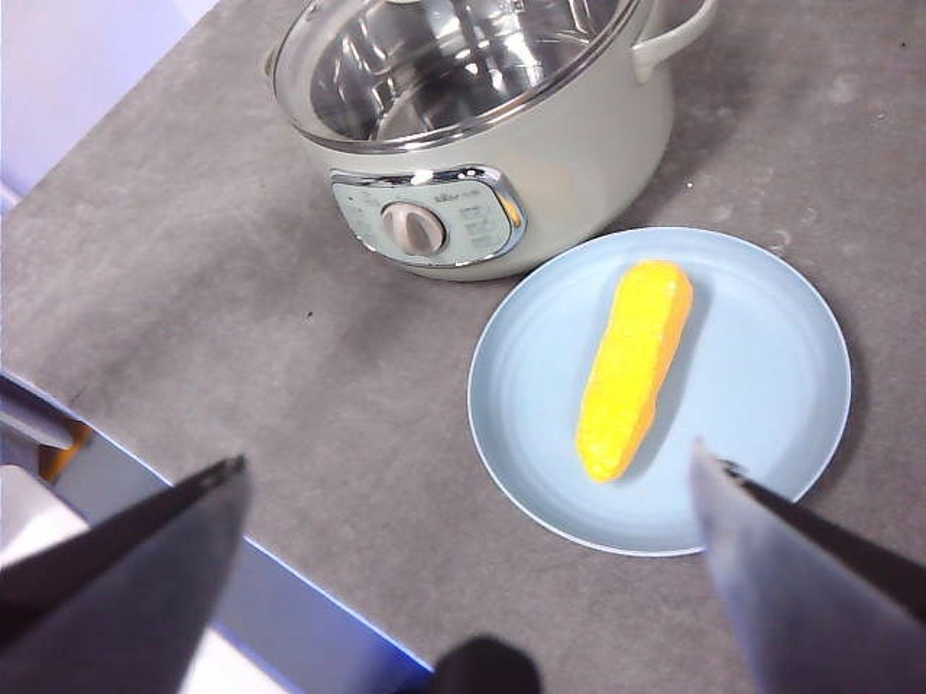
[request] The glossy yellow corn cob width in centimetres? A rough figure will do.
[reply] 4
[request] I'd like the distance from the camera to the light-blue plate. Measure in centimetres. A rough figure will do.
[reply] 35
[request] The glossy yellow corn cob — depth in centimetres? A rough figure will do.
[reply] 36
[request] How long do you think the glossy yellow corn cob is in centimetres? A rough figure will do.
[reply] 13
